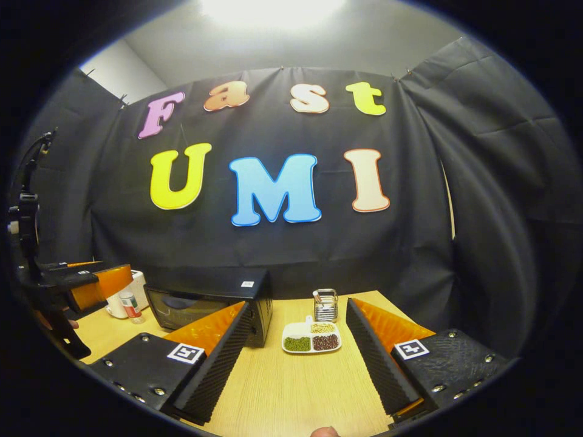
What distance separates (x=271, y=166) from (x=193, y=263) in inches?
20.97

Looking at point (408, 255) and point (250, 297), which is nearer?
point (250, 297)

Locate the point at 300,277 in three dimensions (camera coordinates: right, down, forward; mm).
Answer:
(32, 244, 686)

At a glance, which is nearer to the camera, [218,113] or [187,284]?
[187,284]

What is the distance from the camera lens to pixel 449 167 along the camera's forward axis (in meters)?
0.604

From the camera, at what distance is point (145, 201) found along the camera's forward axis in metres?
0.714

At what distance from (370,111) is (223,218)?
0.816m

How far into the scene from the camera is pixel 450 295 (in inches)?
23.91

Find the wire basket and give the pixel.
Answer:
(325, 306)

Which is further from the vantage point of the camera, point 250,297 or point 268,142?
point 268,142

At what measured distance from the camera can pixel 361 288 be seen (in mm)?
681

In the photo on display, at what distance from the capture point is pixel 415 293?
0.649 metres

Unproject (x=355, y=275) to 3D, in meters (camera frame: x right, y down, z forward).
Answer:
(0.243, 0.247, 0.682)

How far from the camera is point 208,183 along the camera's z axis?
70.1 cm

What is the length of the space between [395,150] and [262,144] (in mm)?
544

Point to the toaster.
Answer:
[138, 285]

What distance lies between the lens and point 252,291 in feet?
1.365

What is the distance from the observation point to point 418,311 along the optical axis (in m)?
0.640

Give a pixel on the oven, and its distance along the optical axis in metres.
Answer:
[207,306], 0.381 metres

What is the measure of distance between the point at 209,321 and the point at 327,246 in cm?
60.9
